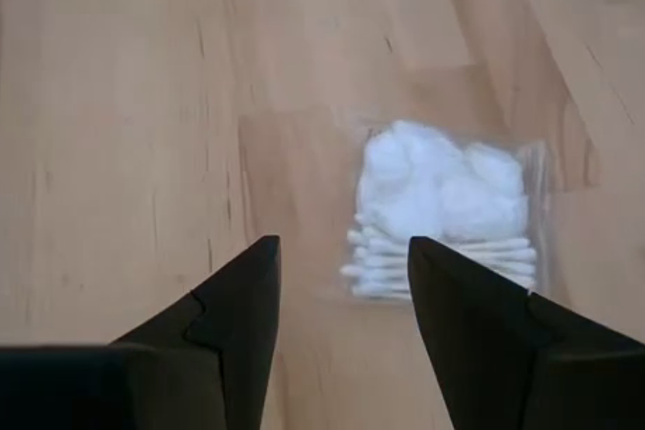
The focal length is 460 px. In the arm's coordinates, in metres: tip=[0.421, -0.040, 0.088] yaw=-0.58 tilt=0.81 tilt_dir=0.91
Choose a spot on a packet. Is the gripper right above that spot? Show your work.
Packet: pixel (446, 210)
Going straight down, the gripper lands at: (311, 323)
Error right in the image: about 0.054 m
Error up in the image: about 0.043 m
Image right, in the arm's axes = (cos(yaw), sin(yaw)) = (cos(-0.58), sin(-0.58)) = (0.836, -0.548)
Image up, in the arm's axes = (-sin(yaw), cos(yaw)) = (0.548, 0.836)
Move = error right * image right + error up * image up = 0.054 * (0.836, -0.548) + 0.043 * (0.548, 0.836) = (0.069, 0.006) m
New position = tip + move = (0.421, -0.040) + (0.069, 0.006) = (0.490, -0.034) m
Length of the move = sqrt(0.069^2 + 0.006^2) = 0.069 m
Lined up (within 0.02 m)? 0.069 >= 0.02, so no
